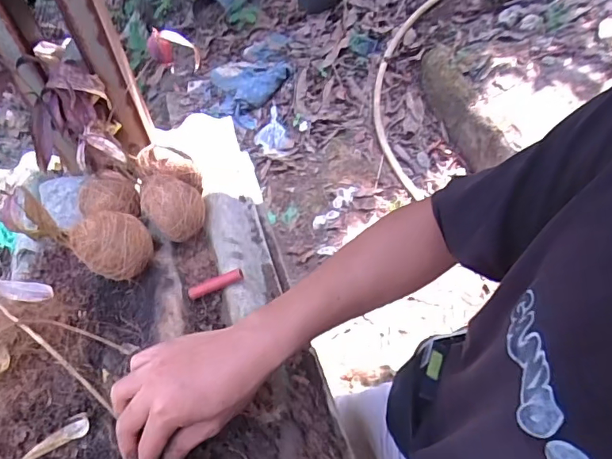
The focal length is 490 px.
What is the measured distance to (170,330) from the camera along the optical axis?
47.5 cm

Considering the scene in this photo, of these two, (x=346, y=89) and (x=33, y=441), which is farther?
(x=346, y=89)

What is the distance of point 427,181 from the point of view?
1.504 meters

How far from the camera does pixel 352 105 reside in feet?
5.613

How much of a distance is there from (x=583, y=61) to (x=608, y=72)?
0.076 m

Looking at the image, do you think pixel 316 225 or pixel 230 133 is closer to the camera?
pixel 230 133

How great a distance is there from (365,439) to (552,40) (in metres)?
1.484

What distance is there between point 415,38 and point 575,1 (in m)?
0.531

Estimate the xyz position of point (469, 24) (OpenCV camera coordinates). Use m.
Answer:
(0.570, -0.716, 1.708)

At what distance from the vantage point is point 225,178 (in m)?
0.634

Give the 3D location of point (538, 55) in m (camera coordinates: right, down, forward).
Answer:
(0.726, -0.545, 1.533)

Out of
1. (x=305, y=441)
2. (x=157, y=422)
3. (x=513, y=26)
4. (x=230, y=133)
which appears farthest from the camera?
(x=513, y=26)

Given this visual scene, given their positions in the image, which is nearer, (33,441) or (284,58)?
(33,441)

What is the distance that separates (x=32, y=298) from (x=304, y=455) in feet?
1.006

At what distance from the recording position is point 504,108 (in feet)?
4.650

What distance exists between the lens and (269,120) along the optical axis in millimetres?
1688

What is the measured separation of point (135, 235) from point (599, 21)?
5.552ft

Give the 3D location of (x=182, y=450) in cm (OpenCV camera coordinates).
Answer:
(-9.4, 16.8, 36.7)

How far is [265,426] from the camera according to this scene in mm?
413

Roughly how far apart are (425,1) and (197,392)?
6.347 ft

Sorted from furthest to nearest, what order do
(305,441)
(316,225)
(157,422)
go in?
(316,225), (305,441), (157,422)

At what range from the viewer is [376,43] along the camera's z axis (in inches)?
71.93

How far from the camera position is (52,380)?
1.430 ft
